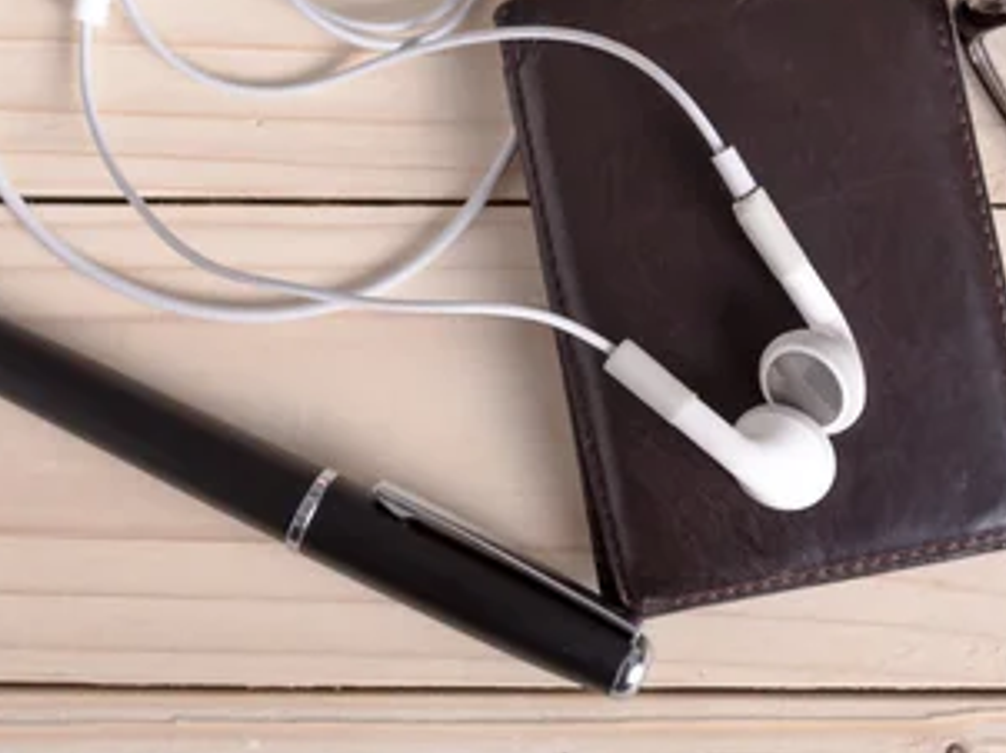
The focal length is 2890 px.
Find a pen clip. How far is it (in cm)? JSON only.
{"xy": [488, 548], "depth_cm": 44.1}
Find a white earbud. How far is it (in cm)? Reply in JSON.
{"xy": [824, 334], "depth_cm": 42.6}
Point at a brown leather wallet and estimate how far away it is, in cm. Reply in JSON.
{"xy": [714, 304], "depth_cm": 43.5}
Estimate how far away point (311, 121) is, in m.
0.455
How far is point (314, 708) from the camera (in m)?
0.452
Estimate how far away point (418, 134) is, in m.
0.455
